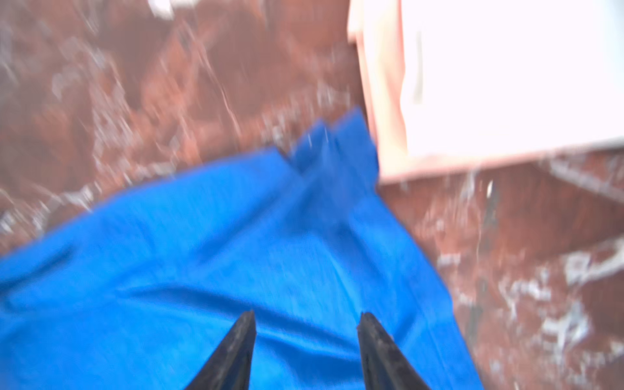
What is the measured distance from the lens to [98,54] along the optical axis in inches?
6.74

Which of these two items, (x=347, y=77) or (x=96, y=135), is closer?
(x=347, y=77)

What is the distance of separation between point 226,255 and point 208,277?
2.3 centimetres

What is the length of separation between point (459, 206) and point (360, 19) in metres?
0.125

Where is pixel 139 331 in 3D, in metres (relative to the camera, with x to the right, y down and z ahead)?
(-0.137, 0.105, 0.182)

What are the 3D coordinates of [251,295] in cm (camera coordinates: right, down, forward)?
(-3.9, 6.9, 16.3)

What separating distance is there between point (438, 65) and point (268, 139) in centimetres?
10.5

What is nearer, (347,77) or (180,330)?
(347,77)

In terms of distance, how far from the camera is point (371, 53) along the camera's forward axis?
124 mm

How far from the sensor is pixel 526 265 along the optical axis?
13.8 centimetres

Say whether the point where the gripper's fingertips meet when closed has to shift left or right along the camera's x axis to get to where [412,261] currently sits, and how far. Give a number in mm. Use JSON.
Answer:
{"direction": "right", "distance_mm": 73}

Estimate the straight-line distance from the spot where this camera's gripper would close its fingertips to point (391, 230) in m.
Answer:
0.083

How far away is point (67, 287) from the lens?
17.9 cm

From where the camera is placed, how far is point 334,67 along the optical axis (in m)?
0.146

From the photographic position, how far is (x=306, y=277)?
156 mm

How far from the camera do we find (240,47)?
15.4cm

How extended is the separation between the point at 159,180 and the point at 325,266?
0.141 m

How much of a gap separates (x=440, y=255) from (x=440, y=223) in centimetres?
2.0

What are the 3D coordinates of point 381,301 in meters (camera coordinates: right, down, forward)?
(0.052, 0.067, 0.148)

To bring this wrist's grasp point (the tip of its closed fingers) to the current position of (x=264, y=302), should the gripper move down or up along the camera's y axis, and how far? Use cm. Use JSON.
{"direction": "down", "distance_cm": 2.3}

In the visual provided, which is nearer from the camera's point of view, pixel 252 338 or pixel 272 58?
pixel 252 338

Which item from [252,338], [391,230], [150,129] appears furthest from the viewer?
[150,129]

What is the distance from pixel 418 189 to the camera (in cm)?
14.4

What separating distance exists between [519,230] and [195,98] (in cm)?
23.3

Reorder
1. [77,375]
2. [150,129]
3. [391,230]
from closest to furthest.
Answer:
1. [391,230]
2. [150,129]
3. [77,375]

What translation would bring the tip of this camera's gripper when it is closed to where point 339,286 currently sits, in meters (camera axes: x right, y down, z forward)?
(0.025, 0.008, 0.058)

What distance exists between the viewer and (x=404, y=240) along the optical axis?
144 millimetres
